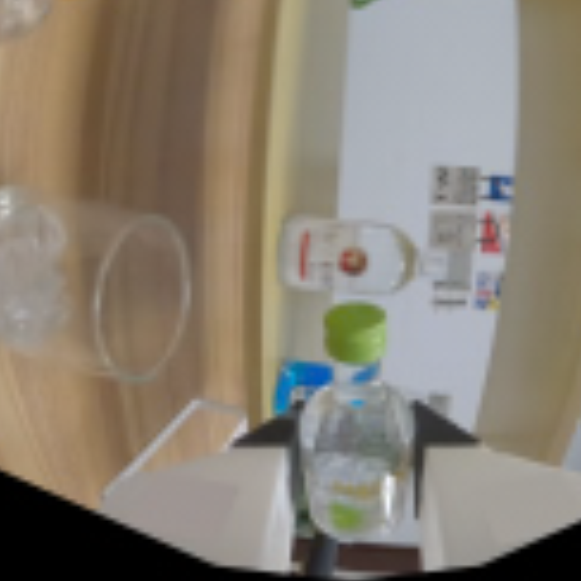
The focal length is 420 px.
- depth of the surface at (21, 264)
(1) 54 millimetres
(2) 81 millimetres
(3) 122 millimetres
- 3
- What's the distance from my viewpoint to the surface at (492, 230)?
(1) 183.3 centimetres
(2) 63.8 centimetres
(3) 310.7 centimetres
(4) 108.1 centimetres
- 1
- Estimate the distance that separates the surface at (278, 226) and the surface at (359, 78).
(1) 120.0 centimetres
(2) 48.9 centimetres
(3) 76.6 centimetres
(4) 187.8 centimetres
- 4
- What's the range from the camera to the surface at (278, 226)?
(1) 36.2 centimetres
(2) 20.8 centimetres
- 2
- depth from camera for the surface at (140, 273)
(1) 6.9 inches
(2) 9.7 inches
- 1
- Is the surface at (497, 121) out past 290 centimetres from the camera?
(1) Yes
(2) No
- 2
